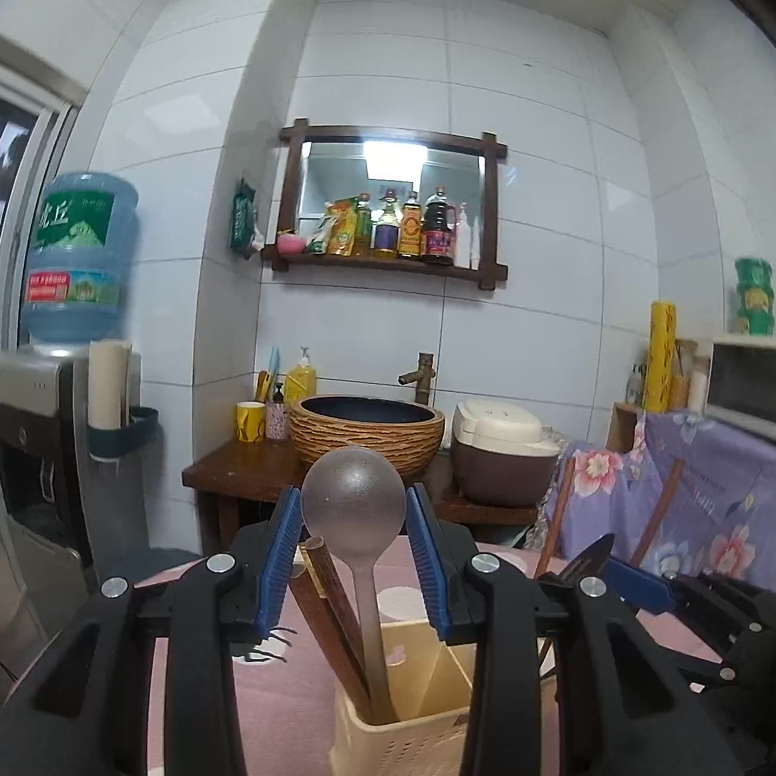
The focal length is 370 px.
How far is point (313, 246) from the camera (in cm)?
99.7
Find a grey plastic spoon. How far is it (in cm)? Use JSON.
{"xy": [353, 492], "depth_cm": 12.1}
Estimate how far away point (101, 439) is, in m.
0.586
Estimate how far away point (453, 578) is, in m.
0.076
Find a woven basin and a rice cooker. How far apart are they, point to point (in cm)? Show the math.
Woven basin: at (366, 432), depth ≈ 73.3 cm
Rice cooker: at (503, 453), depth ≈ 65.4 cm
Offset across the image ≈ 26.3 cm
Depth offset = 73.3 − 65.4 = 7.9 cm
Straight-line distance = √(offset across the image² + depth offset²) = √(26.3² + 7.9²) = 27.5 cm
